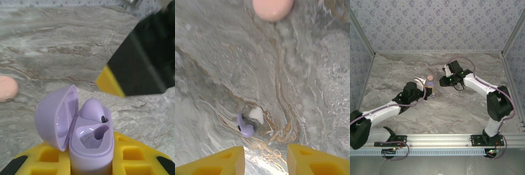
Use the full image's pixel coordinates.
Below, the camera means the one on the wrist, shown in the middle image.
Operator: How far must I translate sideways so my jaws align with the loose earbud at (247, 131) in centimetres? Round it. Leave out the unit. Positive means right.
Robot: -2
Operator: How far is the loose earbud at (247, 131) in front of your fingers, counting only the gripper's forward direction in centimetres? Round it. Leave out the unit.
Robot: 10
